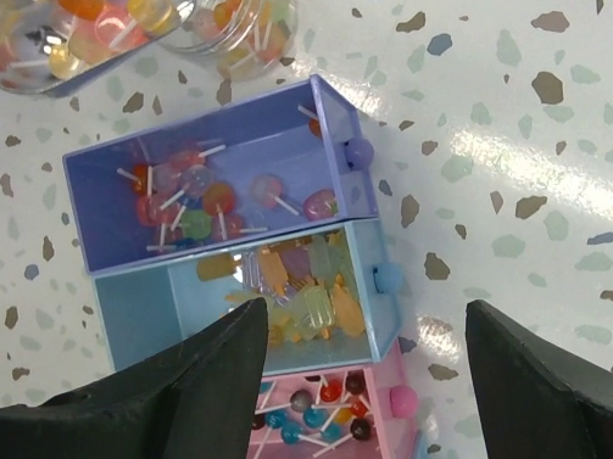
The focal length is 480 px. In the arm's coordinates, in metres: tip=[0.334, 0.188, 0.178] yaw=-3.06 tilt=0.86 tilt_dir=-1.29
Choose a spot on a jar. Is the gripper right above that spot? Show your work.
Jar: at (239, 32)
Where the gripper would land: (426, 269)
Error right in the image ≈ -0.105 m
Error up in the image ≈ 0.142 m
Image right, in the arm's axes = (cos(yaw), sin(yaw)) = (cos(-3.06), sin(-3.06)) = (-0.997, -0.082)
Image up, in the arm's axes = (-sin(yaw), cos(yaw)) = (0.082, -0.997)
Move = error right · image right + error up · image up = -0.105 · (-0.997, -0.082) + 0.142 · (0.082, -0.997) = (0.116, -0.133) m
Target = tip + move = (0.334, 0.188) + (0.116, -0.133) = (0.450, 0.055) m
Distance to move = √(0.116² + (-0.133)²) = 0.176 m
Lined up (within 0.02 m)? 0.176 ≥ 0.02, so no
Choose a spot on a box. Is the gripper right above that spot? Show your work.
Box: at (271, 158)
Where the gripper would land: (426, 269)
Error right in the image ≈ -0.102 m
Error up in the image ≈ 0.073 m
Image right, in the arm's axes = (cos(yaw), sin(yaw)) = (cos(-3.06), sin(-3.06)) = (-0.997, -0.082)
Image up, in the arm's axes = (-sin(yaw), cos(yaw)) = (0.082, -0.997)
Move = error right · image right + error up · image up = -0.102 · (-0.997, -0.082) + 0.073 · (0.082, -0.997) = (0.108, -0.064) m
Target = tip + move = (0.334, 0.188) + (0.108, -0.064) = (0.442, 0.124) m
Distance to move = √(0.108² + (-0.064)²) = 0.126 m
Lined up (within 0.02 m)? 0.126 ≥ 0.02, so no
